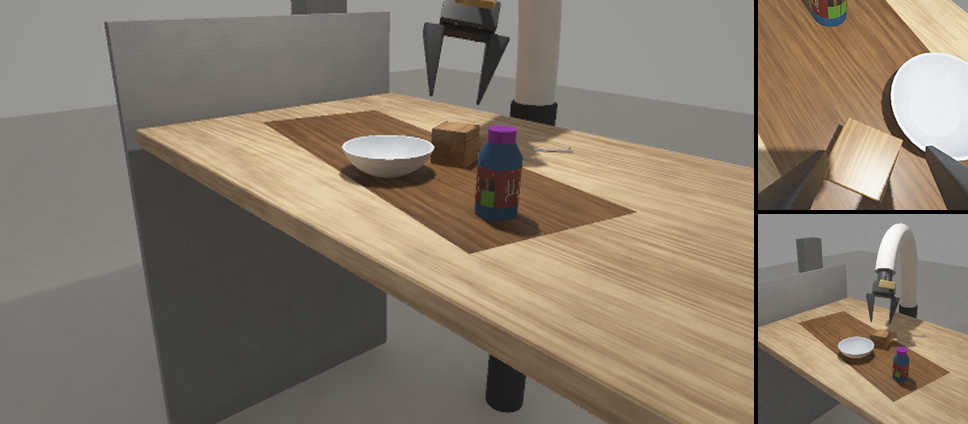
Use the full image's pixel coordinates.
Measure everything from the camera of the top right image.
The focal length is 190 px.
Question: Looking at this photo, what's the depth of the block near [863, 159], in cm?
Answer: Somewhere near 15.5 cm.

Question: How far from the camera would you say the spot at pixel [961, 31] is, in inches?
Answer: It's 11.2 in away.

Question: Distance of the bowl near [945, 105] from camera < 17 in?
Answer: yep

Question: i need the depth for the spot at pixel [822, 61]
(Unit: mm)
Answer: It's about 242 mm away.

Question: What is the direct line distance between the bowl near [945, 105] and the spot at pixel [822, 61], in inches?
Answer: 6.4 in or so.

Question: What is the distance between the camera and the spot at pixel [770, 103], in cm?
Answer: Roughly 21.7 cm from the viewpoint.

